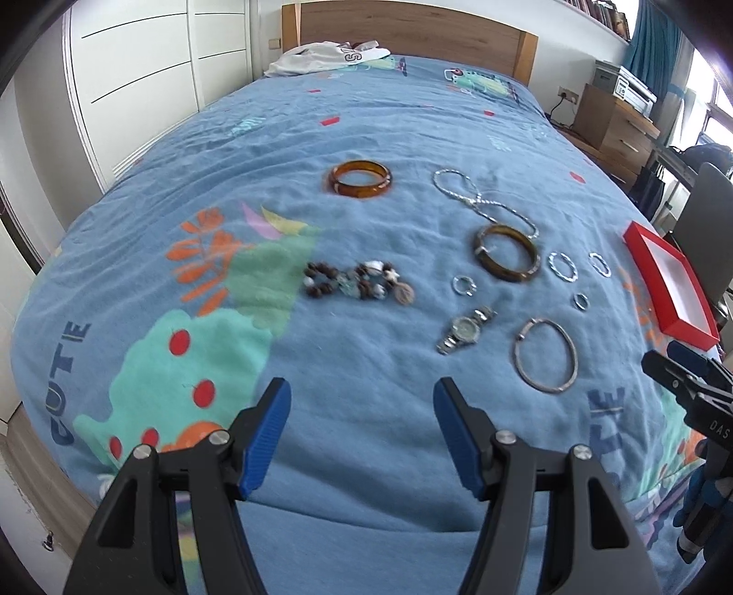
How far is it from point x=405, y=503 over to point x=174, y=306? Answer in cm.
Answer: Close to 24.5 centimetres.
Give a pixel on a watch, and its distance along the optical axis in cm. (Use "none" if it's out of view.)
Answer: x=465, y=330, 21.5 centimetres
Report the point-to-point distance between point x=364, y=450 and point x=228, y=224. Answer in cm.
Answer: I get 25.8 centimetres.
